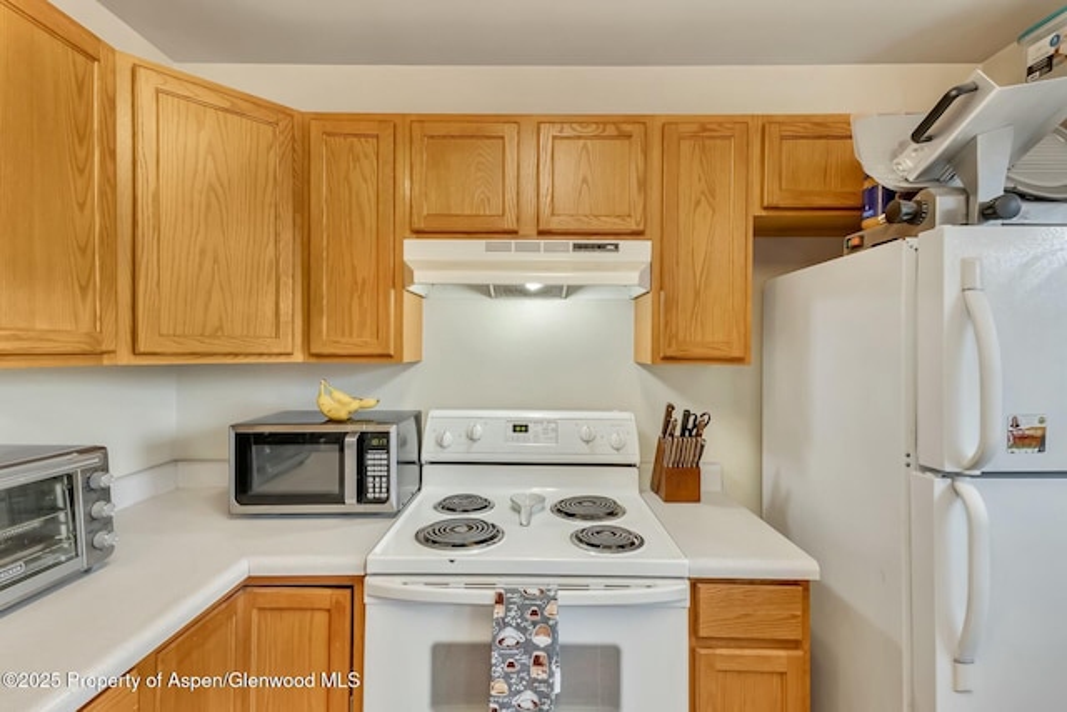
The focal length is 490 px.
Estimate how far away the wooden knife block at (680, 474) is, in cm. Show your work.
Edges: (677, 437), (677, 503)
Actual span ≈ 24.1 cm
Apparent span = 503 − 437 = 66 px
Distance = focal length × actual span ÷ apparent span = 490 × 24.1 ÷ 66 = 178.9 cm
